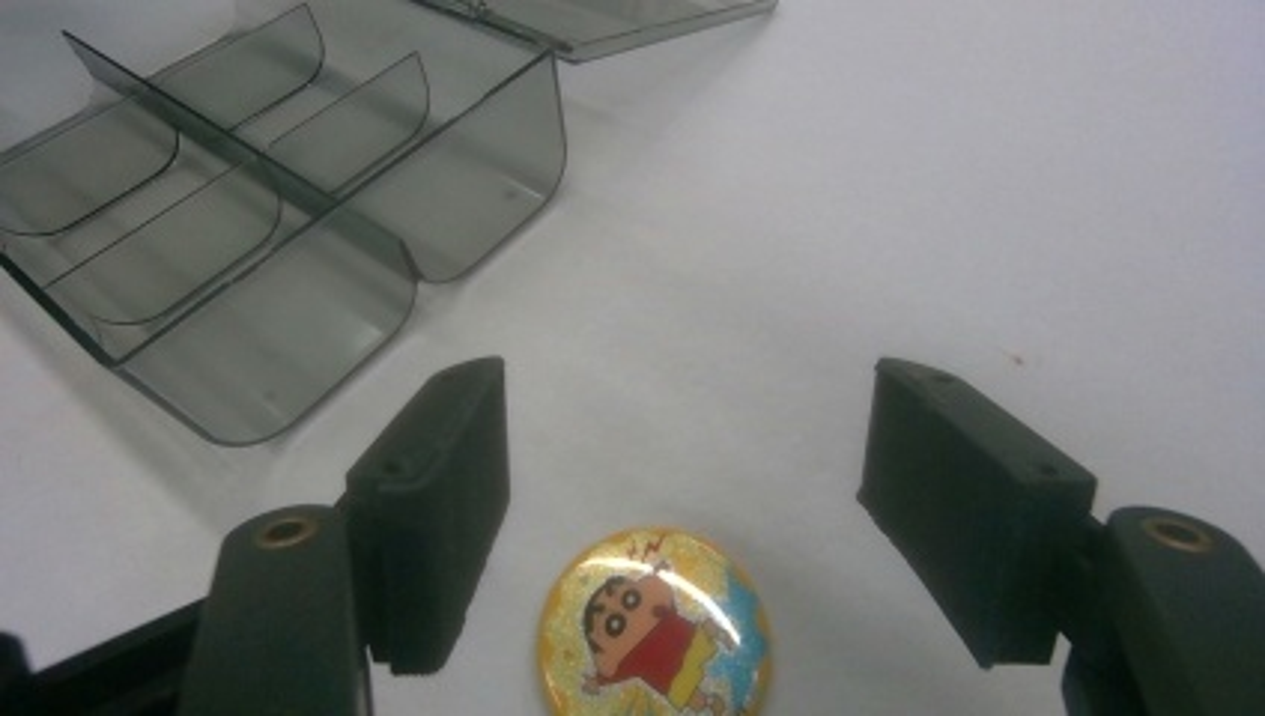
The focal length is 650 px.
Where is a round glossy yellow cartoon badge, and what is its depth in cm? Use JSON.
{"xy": [651, 619], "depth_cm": 12.5}
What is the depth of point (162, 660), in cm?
5.9
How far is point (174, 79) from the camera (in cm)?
21.6
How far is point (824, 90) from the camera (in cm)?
22.7
